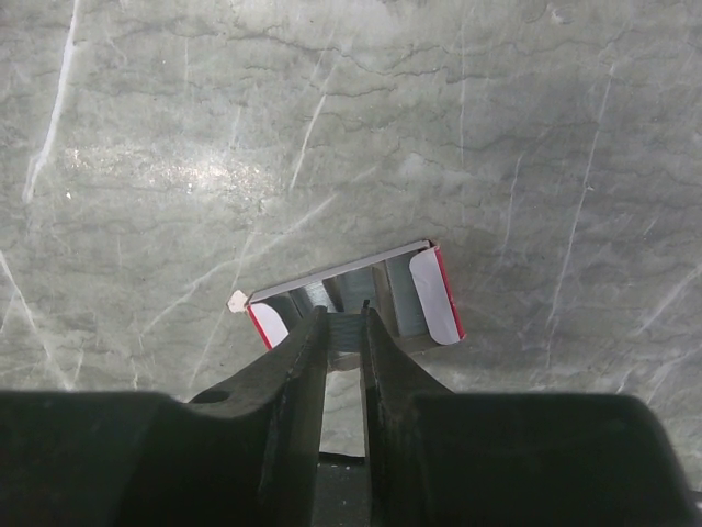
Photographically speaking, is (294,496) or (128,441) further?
(294,496)

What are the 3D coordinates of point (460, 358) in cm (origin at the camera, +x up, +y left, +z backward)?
(-3.8, -3.9, -16.9)

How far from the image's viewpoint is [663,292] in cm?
15.4

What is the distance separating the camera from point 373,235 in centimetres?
14.9

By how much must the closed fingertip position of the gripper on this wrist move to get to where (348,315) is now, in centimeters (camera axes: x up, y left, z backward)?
(-0.1, -0.1, -0.3)

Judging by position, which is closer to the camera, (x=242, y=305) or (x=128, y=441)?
(x=128, y=441)

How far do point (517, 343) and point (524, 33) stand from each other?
0.11 metres

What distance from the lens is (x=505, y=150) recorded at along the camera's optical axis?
0.447ft

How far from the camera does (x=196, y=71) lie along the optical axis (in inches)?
5.13

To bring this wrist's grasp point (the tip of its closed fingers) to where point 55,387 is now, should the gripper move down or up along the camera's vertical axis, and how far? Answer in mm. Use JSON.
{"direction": "down", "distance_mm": 35}

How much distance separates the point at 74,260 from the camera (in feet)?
0.52

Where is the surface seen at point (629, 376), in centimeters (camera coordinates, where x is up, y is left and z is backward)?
(-4.5, -10.7, -16.9)

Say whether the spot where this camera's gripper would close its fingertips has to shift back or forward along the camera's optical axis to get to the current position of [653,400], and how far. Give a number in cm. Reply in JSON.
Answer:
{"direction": "forward", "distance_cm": 2.4}

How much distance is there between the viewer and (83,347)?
0.569ft

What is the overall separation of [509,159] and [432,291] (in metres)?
0.05

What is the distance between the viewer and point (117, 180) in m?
0.14

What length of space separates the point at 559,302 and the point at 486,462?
14.2cm

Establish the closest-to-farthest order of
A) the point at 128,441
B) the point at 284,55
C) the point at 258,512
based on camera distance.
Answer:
the point at 128,441
the point at 258,512
the point at 284,55

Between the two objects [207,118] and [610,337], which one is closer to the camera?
[207,118]

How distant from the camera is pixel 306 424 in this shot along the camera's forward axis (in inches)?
3.50

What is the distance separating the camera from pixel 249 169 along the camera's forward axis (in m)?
0.14

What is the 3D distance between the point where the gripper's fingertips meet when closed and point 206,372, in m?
0.07

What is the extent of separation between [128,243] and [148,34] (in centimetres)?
7.0

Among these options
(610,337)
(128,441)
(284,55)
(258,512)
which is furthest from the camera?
(610,337)

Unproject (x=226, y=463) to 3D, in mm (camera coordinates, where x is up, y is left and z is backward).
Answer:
(-23, 15, -49)

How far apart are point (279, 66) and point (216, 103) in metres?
0.02
